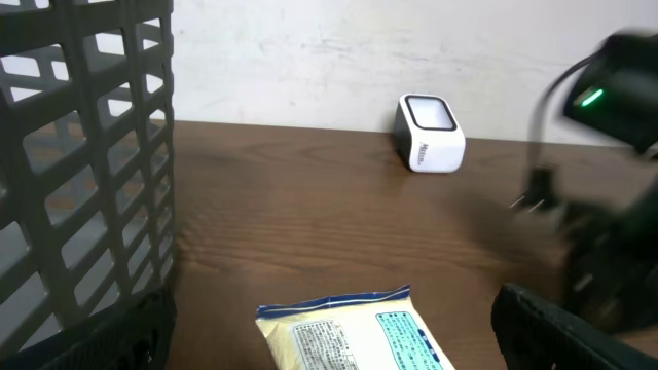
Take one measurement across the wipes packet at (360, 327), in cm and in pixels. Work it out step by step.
Real size ≈ 14.0 cm
Edges: (259, 327), (426, 327)
Size in the image = 426 - 259 = 167 px
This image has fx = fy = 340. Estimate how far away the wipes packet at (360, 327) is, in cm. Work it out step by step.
Depth = focal length * real size / size in the image = 340 * 14.0 / 167 = 28.5 cm
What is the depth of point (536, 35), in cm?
54.4
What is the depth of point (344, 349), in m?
0.258
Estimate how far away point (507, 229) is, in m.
0.418
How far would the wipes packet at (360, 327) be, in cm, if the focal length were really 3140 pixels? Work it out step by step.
Depth = focal length * real size / size in the image = 3140 * 14.0 / 167 = 263.2 cm
